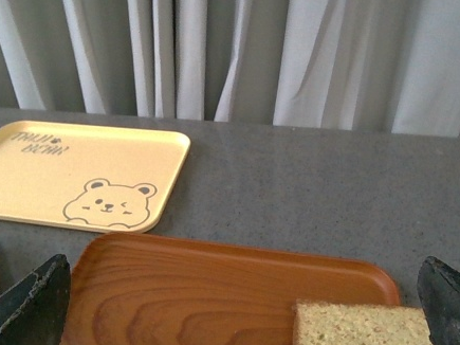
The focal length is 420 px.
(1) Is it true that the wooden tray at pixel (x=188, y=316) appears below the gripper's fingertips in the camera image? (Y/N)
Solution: Y.
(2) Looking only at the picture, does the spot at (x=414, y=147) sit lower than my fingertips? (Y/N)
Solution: N.
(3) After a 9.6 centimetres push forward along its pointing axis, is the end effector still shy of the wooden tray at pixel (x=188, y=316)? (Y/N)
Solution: Y
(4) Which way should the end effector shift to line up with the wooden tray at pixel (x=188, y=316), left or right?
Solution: Pretty sure it's left.
